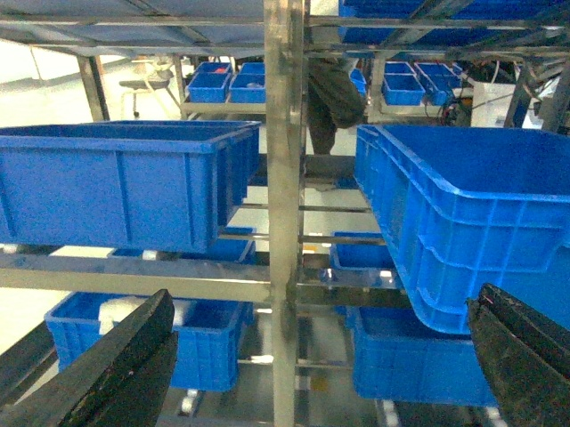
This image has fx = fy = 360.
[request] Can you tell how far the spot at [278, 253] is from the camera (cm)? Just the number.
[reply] 47.6
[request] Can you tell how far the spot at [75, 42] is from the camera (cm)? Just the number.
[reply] 84.7
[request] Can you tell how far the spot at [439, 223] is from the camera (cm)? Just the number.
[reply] 36.3
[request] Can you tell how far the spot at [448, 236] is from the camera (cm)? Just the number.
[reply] 34.9
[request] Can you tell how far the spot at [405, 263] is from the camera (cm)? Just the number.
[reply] 48.1
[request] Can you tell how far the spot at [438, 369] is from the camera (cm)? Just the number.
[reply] 76.3
